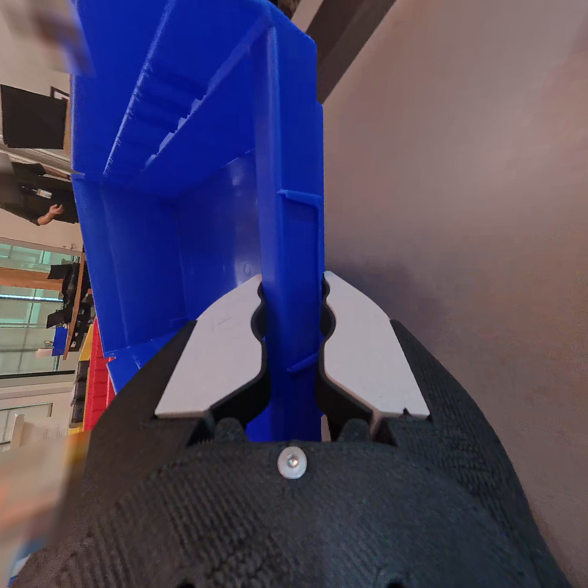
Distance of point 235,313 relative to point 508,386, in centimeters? ~17.0 centimeters
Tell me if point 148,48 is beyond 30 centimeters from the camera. No
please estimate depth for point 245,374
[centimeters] ~7.3 centimeters
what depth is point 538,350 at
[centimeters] ~14.3 centimeters
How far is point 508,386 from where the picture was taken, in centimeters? ~15.1 centimeters
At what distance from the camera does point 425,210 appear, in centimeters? ~20.0 centimeters
